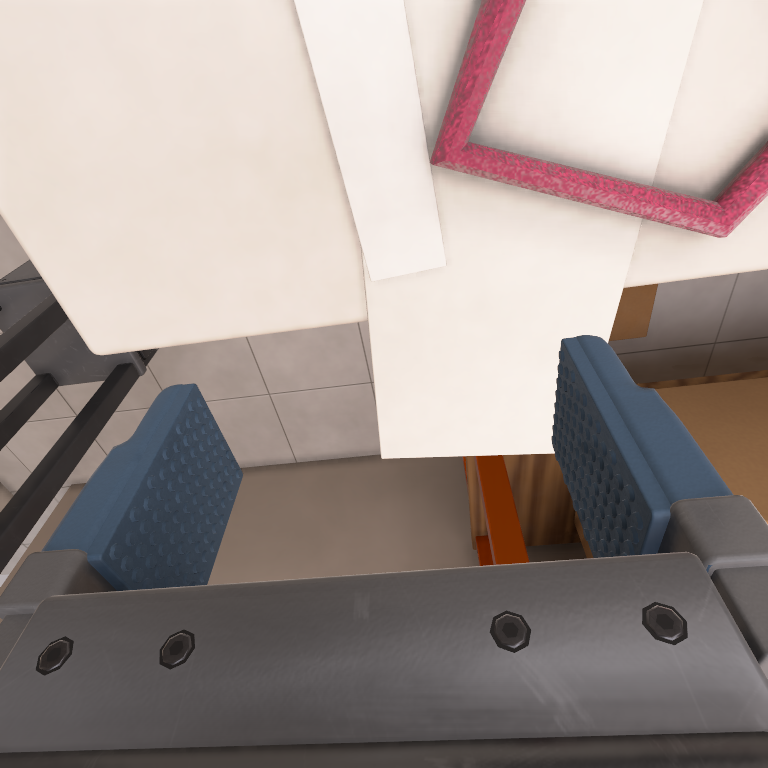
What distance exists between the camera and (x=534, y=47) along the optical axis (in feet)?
0.743

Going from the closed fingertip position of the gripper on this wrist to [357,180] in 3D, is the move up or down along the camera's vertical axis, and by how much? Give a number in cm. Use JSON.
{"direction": "up", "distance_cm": 12.4}

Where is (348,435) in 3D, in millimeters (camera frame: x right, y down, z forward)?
(-109, 159, 1432)

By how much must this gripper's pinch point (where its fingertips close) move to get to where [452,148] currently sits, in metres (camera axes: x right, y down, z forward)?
(0.035, -0.127, 0.102)

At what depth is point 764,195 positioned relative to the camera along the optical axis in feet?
0.817

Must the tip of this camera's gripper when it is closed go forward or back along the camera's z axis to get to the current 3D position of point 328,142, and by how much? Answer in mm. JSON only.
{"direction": "forward", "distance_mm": 126}

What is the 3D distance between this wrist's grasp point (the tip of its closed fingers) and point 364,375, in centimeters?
115.8

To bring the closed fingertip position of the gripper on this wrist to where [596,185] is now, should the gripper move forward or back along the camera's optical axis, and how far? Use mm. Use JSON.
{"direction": "forward", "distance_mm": 116}

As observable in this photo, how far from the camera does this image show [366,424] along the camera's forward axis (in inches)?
55.20

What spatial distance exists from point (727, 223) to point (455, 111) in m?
0.164

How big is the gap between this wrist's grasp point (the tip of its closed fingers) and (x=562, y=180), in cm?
18.6

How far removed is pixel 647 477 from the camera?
3.11 inches

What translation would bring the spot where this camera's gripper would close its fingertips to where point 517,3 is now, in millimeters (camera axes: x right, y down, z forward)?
(58, -172, 69)

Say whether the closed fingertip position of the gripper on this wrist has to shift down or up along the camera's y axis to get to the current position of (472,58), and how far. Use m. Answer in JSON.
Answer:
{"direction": "up", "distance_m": 0.158}

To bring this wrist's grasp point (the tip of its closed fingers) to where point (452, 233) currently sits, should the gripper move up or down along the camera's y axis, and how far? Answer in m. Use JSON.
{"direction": "up", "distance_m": 0.100}

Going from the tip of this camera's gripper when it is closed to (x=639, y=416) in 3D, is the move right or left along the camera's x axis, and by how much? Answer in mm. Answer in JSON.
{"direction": "right", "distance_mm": 49}

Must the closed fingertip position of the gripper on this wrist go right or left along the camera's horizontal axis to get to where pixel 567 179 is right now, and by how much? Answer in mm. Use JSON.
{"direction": "right", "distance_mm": 97}

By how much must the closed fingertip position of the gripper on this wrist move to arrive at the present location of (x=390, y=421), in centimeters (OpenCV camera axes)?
(0.6, 2.2, 25.1)
